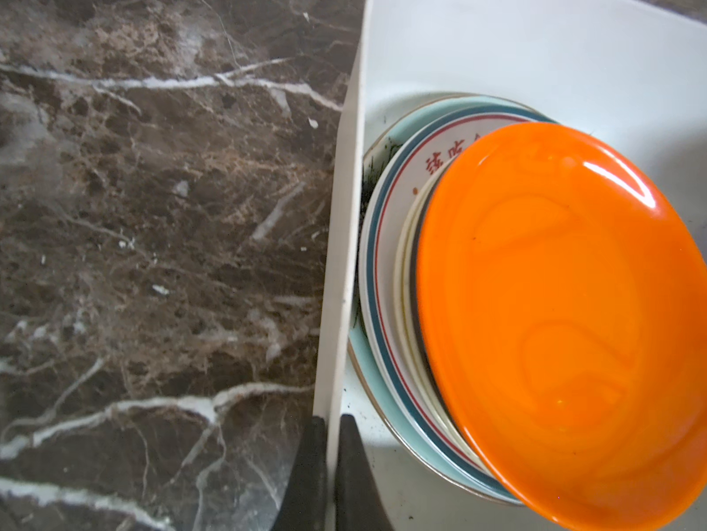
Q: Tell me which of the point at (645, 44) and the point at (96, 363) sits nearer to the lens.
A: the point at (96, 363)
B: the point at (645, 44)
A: A
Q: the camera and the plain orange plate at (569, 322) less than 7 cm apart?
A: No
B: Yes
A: A
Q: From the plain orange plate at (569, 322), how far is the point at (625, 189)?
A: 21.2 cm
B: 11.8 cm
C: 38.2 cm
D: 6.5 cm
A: D
